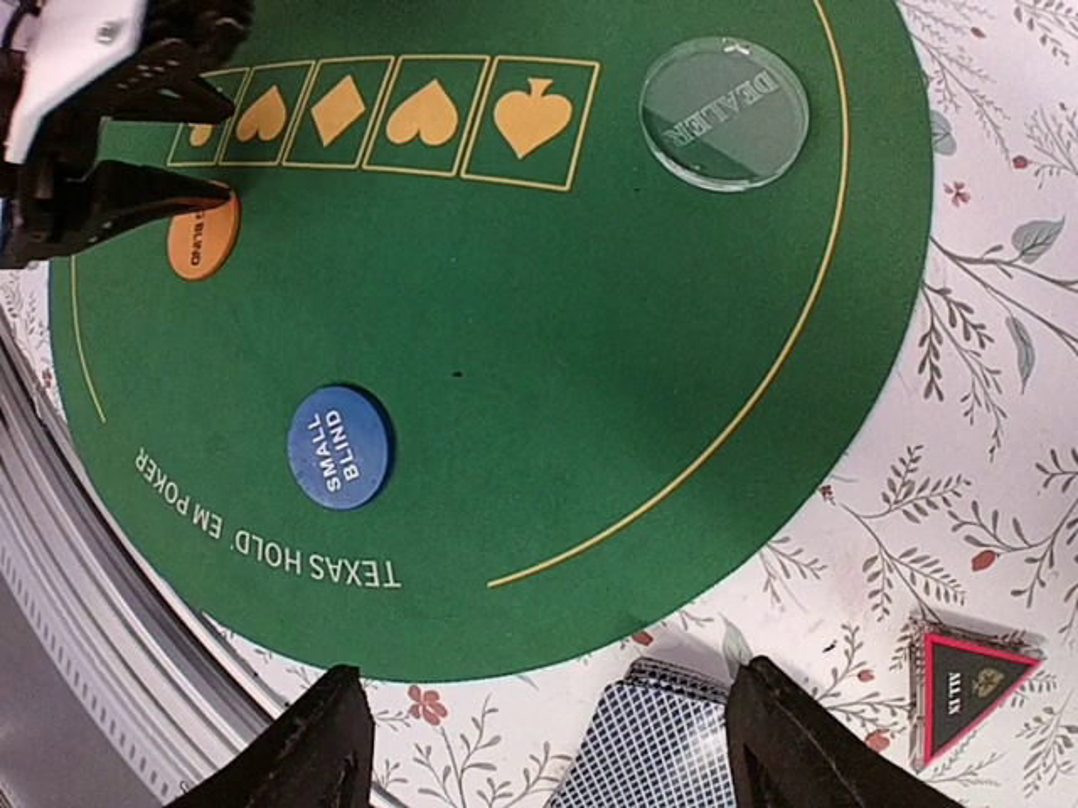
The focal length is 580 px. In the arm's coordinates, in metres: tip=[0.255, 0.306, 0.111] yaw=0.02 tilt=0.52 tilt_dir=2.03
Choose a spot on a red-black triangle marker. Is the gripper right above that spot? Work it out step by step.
Red-black triangle marker: pixel (974, 677)
Going straight down, the gripper lands at: (618, 560)
Gap right in the picture ≈ 0.135 m
Gap up in the picture ≈ -0.050 m
Picture right, in the arm's axes = (cos(yaw), sin(yaw)) = (cos(0.02), sin(0.02)) = (1.000, 0.020)
Picture up, in the arm's axes = (-sin(yaw), cos(yaw)) = (-0.020, 1.000)
Move = gap right * picture right + gap up * picture up = 0.135 * (1.000, 0.020) + (-0.050) * (-0.020, 1.000) = (0.136, -0.047) m
Goal = tip + move = (0.255, 0.306) + (0.136, -0.047) = (0.391, 0.259) m
Length of the move = sqrt(0.136^2 + (-0.047)^2) = 0.144 m
Lined up (within 0.02 m)? 0.144 >= 0.02, so no
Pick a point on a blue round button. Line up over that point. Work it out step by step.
Blue round button: pixel (339, 436)
Going straight down, the gripper lands at: (618, 560)
Gap right in the picture ≈ -0.104 m
Gap up in the picture ≈ 0.044 m
Picture right, in the arm's axes = (cos(yaw), sin(yaw)) = (cos(0.02), sin(0.02)) = (1.000, 0.020)
Picture up, in the arm's axes = (-sin(yaw), cos(yaw)) = (-0.020, 1.000)
Move = gap right * picture right + gap up * picture up = -0.104 * (1.000, 0.020) + 0.044 * (-0.020, 1.000) = (-0.105, 0.042) m
Goal = tip + move = (0.255, 0.306) + (-0.105, 0.042) = (0.150, 0.348) m
Length of the move = sqrt((-0.105)^2 + 0.042^2) = 0.113 m
Lined up before moving (within 0.02 m)? 0.113 >= 0.02, so no
